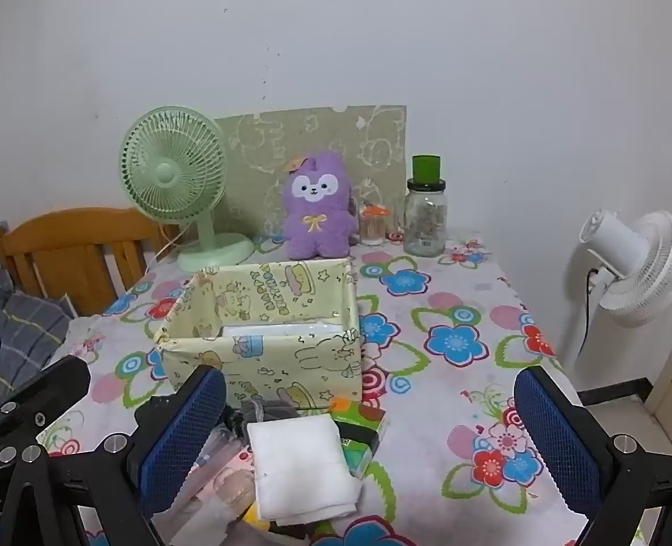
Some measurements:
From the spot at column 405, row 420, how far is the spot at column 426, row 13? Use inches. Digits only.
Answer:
29.0
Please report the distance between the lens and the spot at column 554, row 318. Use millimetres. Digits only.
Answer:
842
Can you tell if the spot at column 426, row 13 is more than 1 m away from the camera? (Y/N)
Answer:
N.
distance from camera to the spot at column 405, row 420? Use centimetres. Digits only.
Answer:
31.3
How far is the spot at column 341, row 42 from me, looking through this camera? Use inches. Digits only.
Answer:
23.9
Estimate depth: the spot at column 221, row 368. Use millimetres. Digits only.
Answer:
302
